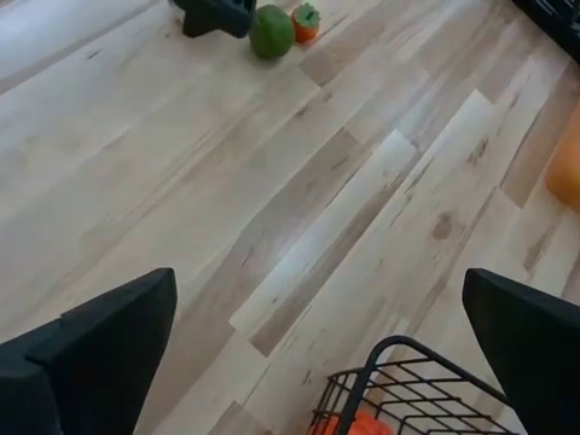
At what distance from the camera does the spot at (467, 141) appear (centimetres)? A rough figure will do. 47 centimetres.
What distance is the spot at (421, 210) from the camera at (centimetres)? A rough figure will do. 42 centimetres.
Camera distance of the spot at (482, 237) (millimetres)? 432 millimetres.
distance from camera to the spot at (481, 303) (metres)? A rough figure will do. 0.10 metres.
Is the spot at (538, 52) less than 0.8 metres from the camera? Yes.
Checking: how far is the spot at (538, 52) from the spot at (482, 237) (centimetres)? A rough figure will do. 33 centimetres.
